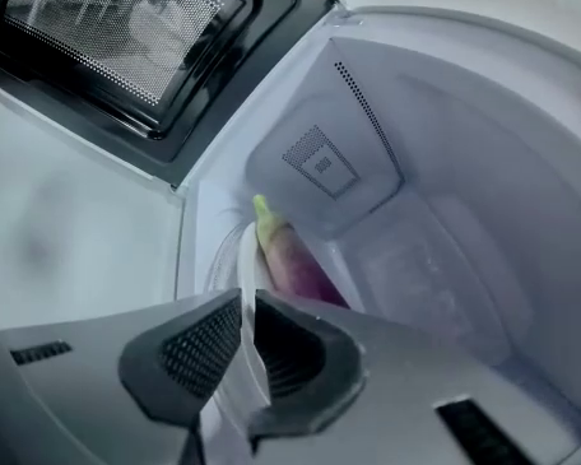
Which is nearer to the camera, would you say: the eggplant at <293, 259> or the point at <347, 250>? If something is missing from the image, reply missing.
the eggplant at <293, 259>

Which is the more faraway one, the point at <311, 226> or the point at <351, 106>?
the point at <311, 226>

